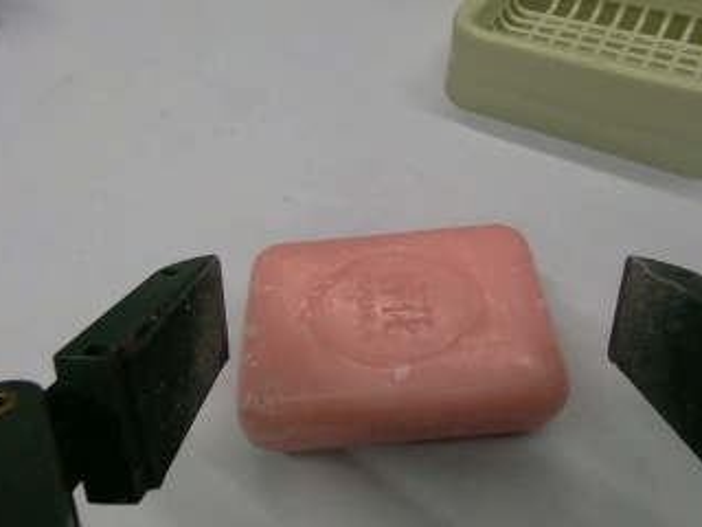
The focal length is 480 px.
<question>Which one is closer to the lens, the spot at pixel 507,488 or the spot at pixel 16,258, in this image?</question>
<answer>The spot at pixel 507,488.</answer>
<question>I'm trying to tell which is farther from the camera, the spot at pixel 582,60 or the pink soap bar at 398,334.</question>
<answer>The spot at pixel 582,60.</answer>
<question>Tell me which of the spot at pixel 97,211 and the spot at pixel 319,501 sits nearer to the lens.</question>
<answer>The spot at pixel 319,501.</answer>
